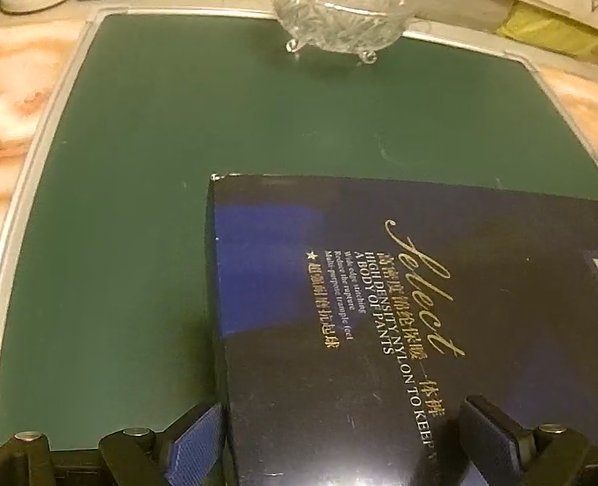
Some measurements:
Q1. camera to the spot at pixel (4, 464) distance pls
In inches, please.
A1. 3.0

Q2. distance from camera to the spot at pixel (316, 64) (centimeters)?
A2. 49.4

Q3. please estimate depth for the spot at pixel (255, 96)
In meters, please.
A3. 0.438

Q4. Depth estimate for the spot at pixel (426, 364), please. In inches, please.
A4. 6.1

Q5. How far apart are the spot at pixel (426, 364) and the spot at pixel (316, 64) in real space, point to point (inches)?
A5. 16.0

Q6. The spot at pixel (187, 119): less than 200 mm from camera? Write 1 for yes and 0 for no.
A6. 0

